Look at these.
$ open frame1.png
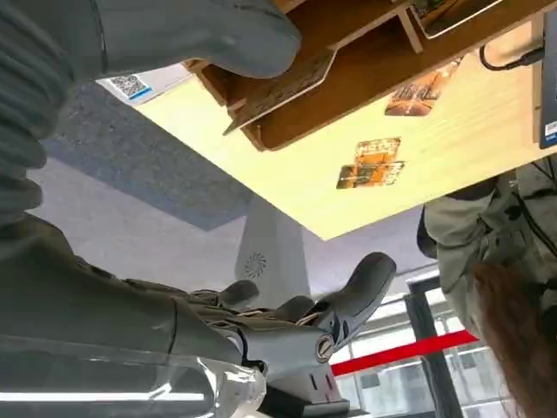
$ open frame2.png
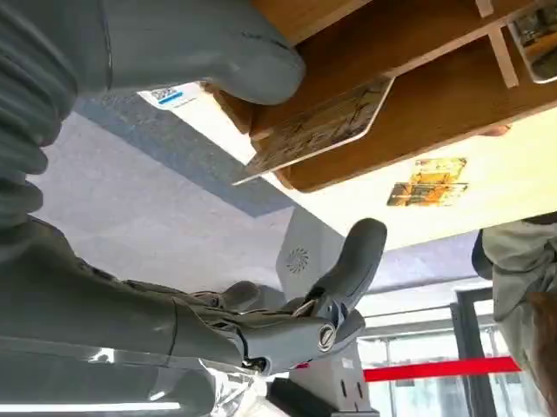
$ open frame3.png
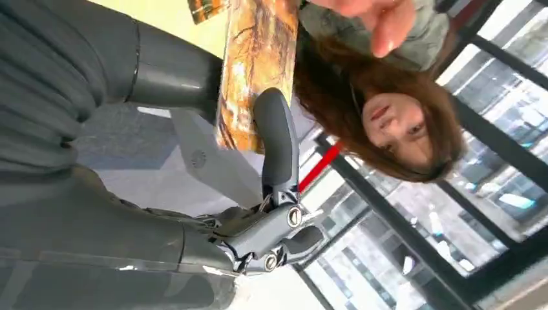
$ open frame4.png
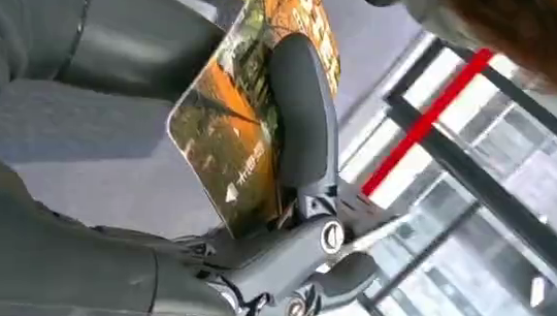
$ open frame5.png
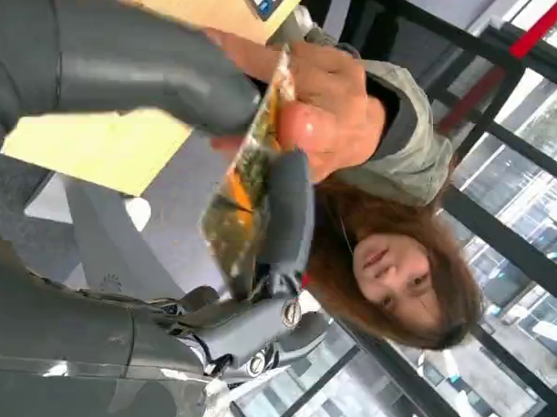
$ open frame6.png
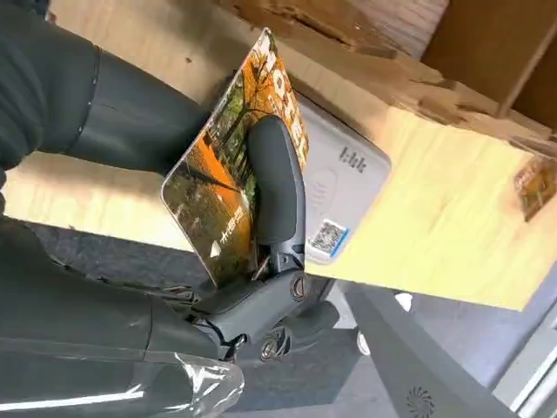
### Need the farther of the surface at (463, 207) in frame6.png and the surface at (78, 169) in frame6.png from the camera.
the surface at (463, 207) in frame6.png

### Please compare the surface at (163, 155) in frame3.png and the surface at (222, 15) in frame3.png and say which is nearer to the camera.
the surface at (222, 15) in frame3.png

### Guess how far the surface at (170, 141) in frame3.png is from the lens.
2.07 metres

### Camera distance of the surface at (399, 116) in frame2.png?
0.16 metres

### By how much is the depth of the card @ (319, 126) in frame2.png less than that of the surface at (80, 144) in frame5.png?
0.41 metres

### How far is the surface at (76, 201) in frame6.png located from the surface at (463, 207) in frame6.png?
0.34 metres

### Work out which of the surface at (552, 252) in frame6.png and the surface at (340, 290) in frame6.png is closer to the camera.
the surface at (552, 252) in frame6.png

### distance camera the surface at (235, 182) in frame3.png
1.35 metres

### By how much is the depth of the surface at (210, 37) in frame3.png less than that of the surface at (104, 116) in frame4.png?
1.28 metres

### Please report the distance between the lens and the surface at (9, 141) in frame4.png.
1.66 metres

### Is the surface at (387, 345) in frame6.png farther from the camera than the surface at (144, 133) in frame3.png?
no

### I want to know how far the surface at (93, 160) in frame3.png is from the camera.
1.73 metres

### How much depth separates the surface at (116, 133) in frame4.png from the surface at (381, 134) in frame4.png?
2.38 metres

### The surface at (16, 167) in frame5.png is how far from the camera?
1.36 metres

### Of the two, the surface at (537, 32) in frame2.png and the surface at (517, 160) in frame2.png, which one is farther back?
the surface at (517, 160) in frame2.png

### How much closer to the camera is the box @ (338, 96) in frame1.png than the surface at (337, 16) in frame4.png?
2.38 metres

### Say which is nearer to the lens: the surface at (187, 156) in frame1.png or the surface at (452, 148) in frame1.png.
the surface at (452, 148) in frame1.png

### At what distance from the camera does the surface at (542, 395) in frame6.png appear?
3.54 metres

